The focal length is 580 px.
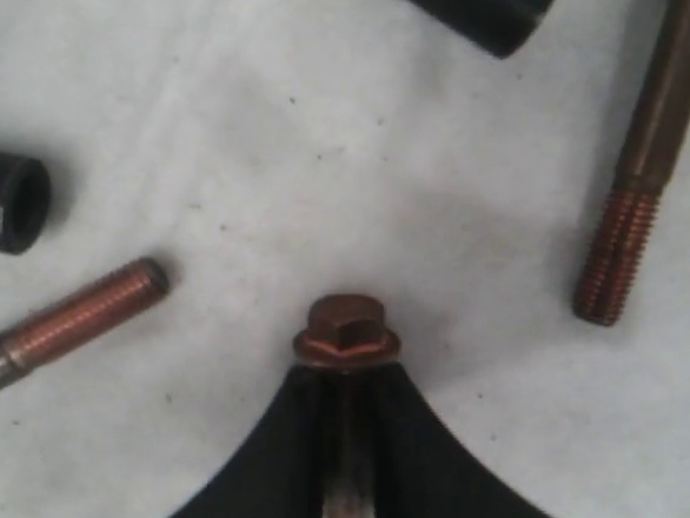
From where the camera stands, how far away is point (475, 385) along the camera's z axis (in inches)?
5.45

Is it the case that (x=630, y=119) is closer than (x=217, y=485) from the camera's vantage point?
No

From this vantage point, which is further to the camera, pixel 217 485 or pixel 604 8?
pixel 604 8

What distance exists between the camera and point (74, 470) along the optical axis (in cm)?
13.1

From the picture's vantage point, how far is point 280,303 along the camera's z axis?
129mm

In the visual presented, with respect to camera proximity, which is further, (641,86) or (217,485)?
(641,86)

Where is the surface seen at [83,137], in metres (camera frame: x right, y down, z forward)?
(-0.053, -0.025, 0.117)

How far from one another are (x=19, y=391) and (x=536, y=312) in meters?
0.116

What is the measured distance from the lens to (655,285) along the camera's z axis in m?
0.139

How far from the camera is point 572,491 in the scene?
147mm

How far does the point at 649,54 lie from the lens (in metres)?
0.126

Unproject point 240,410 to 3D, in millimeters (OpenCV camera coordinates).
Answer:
(-24, 34, 132)

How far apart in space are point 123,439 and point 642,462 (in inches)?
4.90

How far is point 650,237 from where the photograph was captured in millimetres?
136

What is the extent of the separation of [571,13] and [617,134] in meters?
0.028

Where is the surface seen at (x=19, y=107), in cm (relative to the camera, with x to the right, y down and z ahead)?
(-6.4, -3.0, 11.4)

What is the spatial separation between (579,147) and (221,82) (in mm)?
79

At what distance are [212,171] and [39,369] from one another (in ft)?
0.185

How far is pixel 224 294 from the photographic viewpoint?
12.7 centimetres

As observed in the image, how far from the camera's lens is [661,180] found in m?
0.119

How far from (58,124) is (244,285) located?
1.94 inches
